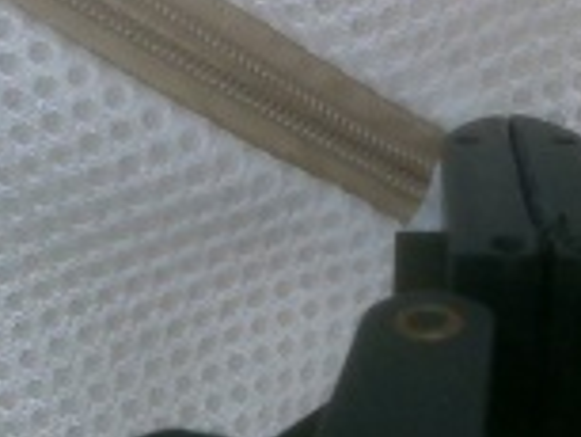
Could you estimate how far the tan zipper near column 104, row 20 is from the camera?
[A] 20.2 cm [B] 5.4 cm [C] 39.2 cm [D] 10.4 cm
D
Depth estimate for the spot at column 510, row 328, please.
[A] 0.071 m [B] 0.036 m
A
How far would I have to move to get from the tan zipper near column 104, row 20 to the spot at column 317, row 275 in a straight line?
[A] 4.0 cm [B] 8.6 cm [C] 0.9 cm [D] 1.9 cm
A
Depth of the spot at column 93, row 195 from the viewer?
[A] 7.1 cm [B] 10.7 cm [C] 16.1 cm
B
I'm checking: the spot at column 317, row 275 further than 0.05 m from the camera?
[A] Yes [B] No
A
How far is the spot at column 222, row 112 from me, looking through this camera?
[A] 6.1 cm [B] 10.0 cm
B
